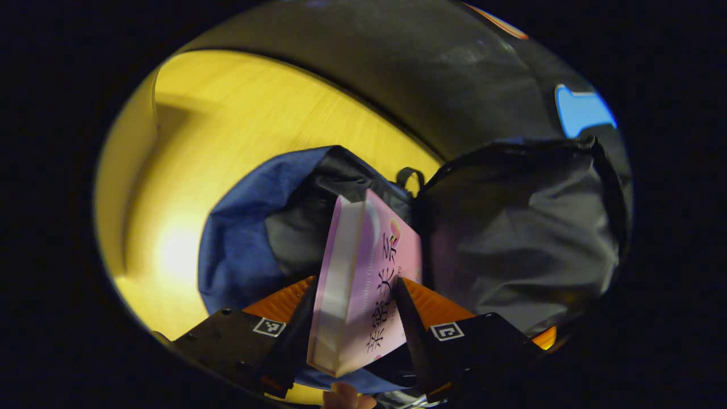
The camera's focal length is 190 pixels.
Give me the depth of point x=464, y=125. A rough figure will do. Approx. 26 centimeters
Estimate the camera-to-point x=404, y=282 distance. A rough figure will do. Approx. 13 centimeters
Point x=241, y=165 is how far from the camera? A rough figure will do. Approx. 19 centimeters
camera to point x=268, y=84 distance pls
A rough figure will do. Approx. 19 centimeters
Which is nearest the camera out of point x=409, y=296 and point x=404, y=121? Point x=409, y=296
